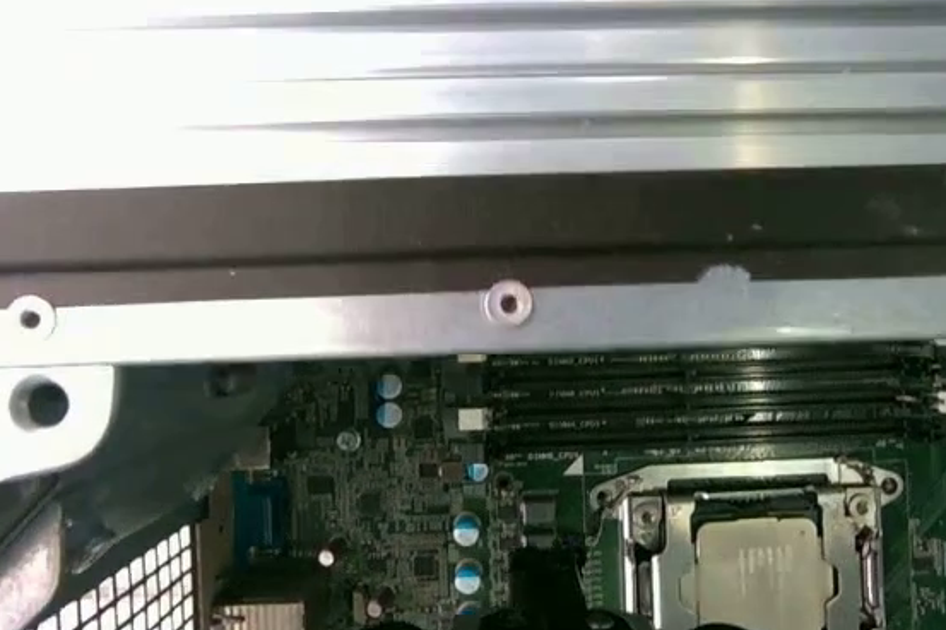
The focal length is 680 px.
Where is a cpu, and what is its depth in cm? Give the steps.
Location: (760, 576)
Opposite edges: (697, 584), (833, 584)
Apparent size = 833 − 697 = 136 px
True size ≈ 4.4 cm
Depth = focal length × true size ÷ apparent size = 680 × 4.4 ÷ 136 = 22.0 cm
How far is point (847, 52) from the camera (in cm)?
24.5
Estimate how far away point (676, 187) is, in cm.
7.1
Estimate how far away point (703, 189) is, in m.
0.07
